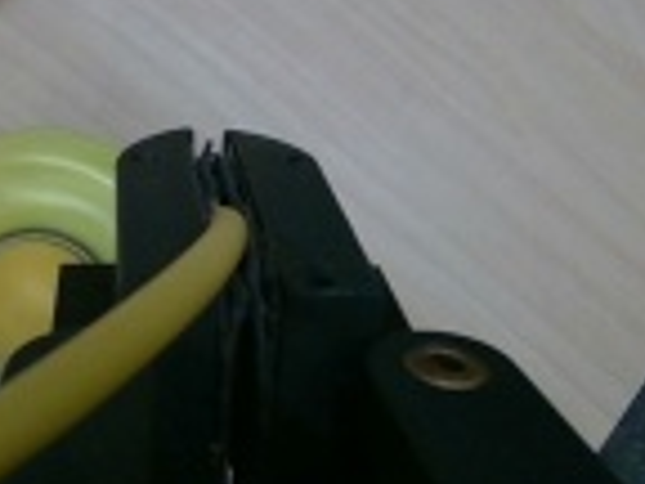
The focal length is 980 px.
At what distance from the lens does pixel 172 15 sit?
33.2 cm

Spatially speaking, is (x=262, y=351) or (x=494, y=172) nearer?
(x=262, y=351)

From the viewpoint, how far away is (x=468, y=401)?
0.237 ft

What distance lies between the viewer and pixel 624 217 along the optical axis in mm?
373

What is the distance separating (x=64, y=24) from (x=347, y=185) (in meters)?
0.112

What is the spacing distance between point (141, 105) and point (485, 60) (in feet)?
0.413

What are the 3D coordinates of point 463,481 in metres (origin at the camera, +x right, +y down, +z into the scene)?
(0.008, 0.015, 0.064)

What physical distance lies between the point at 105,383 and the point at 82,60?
27.0cm

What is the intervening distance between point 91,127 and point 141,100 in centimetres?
1.9

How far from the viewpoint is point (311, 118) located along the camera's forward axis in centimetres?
34.3

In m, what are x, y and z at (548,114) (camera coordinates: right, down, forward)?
(0.078, -0.046, 0.368)

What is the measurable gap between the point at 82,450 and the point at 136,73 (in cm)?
27.6

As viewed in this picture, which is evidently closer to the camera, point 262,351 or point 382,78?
point 262,351

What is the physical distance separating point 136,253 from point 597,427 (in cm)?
30.2

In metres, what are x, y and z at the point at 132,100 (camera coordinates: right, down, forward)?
(-0.065, -0.048, 0.325)

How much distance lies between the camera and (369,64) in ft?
1.151

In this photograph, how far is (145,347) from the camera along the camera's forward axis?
2.89 inches

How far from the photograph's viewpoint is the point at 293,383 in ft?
0.264

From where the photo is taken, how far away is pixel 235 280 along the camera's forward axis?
88 millimetres

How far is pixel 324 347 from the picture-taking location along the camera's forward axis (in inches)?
3.17
